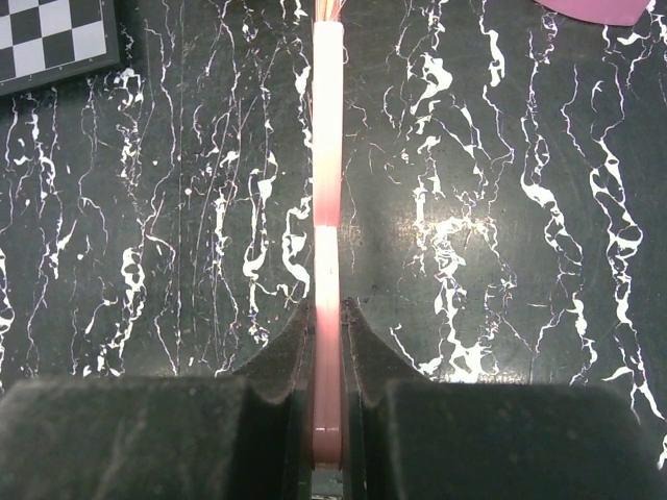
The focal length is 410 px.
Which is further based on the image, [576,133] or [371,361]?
[576,133]

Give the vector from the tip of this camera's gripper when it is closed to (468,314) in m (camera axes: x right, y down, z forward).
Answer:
(0.117, 0.032, 0.202)

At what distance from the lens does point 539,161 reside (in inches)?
13.77

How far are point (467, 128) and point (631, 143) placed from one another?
0.438 ft

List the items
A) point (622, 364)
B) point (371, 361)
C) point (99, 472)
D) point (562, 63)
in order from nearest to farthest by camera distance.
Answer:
1. point (99, 472)
2. point (371, 361)
3. point (622, 364)
4. point (562, 63)

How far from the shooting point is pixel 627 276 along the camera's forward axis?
1.087ft

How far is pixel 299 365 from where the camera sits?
0.089 m

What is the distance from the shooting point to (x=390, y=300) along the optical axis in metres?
0.363

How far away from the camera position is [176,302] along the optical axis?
0.399m

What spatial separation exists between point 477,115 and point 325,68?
0.274 m

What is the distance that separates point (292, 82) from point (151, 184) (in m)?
0.174

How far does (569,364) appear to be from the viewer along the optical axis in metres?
0.334

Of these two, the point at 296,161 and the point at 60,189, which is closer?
the point at 296,161

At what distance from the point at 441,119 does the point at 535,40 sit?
0.349 ft

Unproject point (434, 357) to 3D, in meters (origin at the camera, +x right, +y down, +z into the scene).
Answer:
(0.087, 0.090, 0.354)

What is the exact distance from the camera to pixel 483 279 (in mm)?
351

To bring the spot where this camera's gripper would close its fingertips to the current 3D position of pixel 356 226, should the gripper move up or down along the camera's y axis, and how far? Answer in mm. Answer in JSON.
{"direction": "up", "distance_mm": 45}

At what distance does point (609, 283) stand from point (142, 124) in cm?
46.1

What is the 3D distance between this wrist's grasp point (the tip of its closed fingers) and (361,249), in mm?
225

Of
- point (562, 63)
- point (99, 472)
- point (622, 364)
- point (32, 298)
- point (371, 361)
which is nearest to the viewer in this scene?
point (99, 472)

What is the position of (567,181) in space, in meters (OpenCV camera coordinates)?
(0.198, -0.062, 0.345)

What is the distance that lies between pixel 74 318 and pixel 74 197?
126 millimetres

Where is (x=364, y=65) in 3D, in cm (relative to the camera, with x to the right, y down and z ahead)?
(2.8, -17.8, 38.3)

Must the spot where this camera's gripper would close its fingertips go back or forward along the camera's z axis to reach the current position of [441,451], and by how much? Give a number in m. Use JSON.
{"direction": "back", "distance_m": 0.111}

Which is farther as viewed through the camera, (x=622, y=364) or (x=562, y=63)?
(x=562, y=63)

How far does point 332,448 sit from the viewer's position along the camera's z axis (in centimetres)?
10.1

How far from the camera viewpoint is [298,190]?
38.5cm
